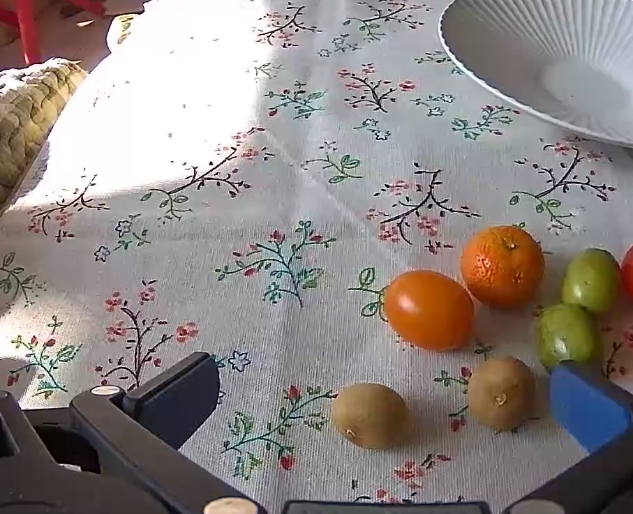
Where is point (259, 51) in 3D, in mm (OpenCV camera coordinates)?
(-45, -151, 363)

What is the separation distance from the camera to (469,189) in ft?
0.844

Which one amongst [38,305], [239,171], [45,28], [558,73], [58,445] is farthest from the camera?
[45,28]

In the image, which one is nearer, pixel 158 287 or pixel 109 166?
pixel 158 287

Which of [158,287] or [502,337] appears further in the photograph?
[158,287]

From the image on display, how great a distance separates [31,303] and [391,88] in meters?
0.251

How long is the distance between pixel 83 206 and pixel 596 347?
26.7 cm

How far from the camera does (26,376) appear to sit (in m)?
0.211

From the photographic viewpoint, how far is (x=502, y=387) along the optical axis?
0.561ft

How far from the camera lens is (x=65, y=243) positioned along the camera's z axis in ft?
0.853

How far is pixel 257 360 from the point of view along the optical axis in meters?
0.211

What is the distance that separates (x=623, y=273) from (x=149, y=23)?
1.358 ft

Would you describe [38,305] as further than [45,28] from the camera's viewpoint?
No

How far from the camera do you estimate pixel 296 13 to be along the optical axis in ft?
1.261

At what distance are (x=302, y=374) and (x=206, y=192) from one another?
0.392ft

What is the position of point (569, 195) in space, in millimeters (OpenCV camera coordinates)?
(131, -32, 248)

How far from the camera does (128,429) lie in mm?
85

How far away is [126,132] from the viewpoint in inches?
12.34

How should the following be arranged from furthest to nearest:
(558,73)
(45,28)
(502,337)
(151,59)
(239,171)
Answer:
(45,28) > (151,59) > (558,73) > (239,171) > (502,337)

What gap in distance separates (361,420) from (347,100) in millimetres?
209

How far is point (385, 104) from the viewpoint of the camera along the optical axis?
311 millimetres

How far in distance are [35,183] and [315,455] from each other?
0.238 metres

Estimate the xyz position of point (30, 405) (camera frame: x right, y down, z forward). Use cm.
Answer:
(-13.0, 6.6, 20.2)
